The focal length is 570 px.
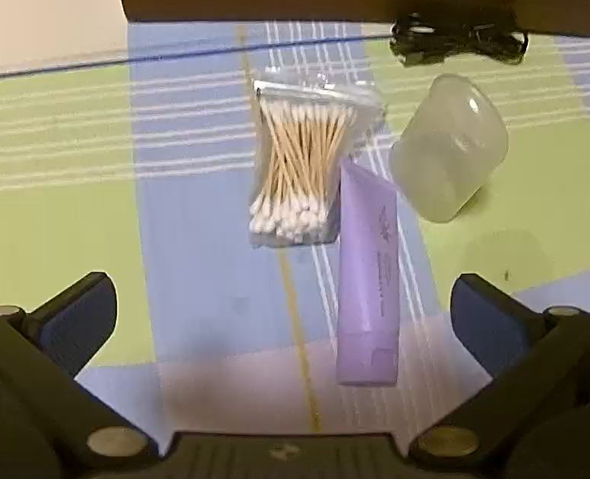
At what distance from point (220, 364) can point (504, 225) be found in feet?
0.574

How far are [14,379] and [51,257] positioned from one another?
0.220 m

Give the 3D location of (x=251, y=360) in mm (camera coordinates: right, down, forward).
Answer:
(-21, 60, 275)

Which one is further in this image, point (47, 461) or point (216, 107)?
point (216, 107)

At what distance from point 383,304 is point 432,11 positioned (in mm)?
192

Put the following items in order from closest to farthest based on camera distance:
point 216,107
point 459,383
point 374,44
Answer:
point 459,383, point 216,107, point 374,44

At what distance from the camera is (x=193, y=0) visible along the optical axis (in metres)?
0.306

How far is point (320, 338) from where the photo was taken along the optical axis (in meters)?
0.282

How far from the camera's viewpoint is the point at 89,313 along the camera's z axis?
120mm

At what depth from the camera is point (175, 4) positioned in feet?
1.008

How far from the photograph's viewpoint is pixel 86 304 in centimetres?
11.9

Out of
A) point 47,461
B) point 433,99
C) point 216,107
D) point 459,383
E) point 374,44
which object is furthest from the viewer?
point 374,44

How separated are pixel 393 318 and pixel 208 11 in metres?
0.208

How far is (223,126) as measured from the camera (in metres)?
0.310

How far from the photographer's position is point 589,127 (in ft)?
1.115

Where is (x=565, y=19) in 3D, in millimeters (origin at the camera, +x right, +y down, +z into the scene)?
(191, -146, 339)

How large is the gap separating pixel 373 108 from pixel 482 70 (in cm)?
8.6

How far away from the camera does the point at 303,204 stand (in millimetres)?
278

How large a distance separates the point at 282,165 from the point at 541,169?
163 mm

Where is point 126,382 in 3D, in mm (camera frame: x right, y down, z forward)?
(-81, 72, 264)

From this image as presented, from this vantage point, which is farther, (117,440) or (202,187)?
(202,187)

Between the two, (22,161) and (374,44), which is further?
(374,44)

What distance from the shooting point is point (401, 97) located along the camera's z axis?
33.0 cm
